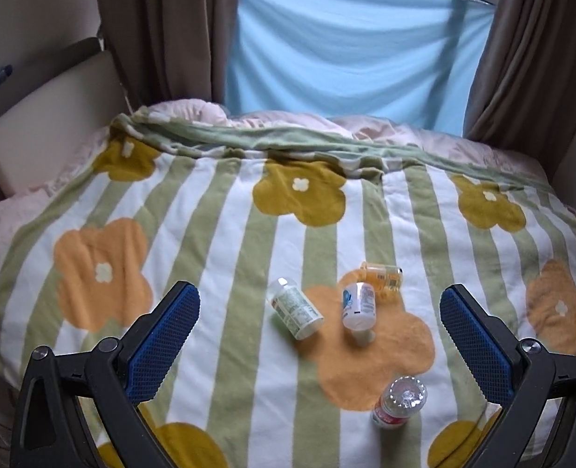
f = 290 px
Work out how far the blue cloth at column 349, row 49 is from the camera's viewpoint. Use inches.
38 in
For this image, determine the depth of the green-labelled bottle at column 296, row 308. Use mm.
481 mm
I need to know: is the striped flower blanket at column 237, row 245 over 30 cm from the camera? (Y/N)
Y
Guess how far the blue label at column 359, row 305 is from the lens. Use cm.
49 cm
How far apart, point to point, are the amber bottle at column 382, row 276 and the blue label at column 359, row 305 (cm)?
9 cm
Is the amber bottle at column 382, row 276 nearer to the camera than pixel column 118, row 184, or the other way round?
The amber bottle at column 382, row 276
